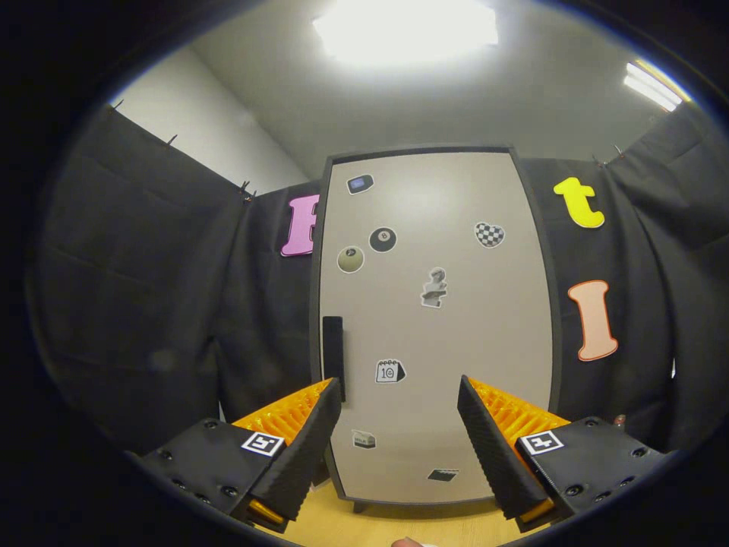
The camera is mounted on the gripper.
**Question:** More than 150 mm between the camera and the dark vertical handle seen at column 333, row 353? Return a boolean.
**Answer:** True

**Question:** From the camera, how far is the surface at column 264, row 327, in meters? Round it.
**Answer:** 0.90 m

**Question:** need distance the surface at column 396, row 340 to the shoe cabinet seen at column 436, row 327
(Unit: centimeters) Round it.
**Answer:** 6 cm

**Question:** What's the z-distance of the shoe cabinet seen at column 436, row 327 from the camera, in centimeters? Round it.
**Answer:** 33 cm

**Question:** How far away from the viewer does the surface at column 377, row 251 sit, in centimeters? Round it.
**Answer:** 39 cm

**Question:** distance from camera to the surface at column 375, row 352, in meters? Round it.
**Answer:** 0.35 m

